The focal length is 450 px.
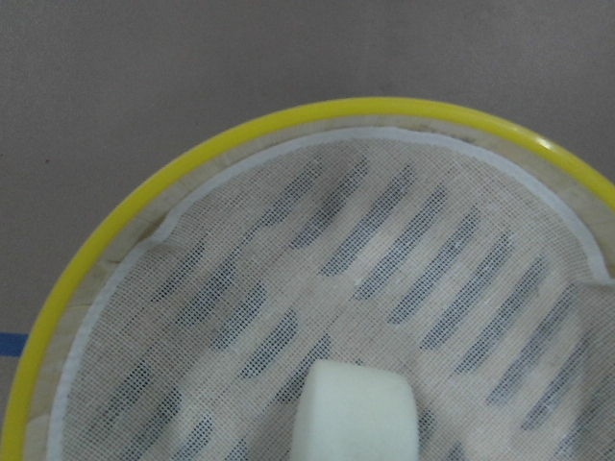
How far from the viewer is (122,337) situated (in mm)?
154

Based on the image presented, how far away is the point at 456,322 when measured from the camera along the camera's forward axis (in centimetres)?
16.9

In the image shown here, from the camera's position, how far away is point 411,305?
16.9 cm

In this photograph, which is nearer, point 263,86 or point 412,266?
point 412,266

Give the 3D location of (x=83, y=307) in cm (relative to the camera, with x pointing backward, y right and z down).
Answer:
(-14.3, -7.2, 2.4)

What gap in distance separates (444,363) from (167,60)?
0.581 ft

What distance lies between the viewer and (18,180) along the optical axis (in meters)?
0.198

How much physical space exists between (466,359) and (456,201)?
6.0 centimetres

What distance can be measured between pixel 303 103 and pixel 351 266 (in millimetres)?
82

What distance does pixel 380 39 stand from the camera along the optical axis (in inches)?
8.22

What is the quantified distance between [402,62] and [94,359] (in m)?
0.178

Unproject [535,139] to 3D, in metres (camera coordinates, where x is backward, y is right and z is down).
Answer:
(-0.140, 0.072, -0.029)

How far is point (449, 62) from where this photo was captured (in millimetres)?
209

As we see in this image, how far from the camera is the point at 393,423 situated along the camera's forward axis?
132 mm

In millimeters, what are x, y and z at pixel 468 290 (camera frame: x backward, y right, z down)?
(-170, 61, 22)

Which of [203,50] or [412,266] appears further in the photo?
[203,50]

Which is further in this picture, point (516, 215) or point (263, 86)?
point (263, 86)

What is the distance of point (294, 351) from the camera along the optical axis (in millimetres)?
167

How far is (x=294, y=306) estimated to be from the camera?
168 mm

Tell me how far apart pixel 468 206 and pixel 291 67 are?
10.2 centimetres

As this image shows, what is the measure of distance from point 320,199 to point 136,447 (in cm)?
10.9
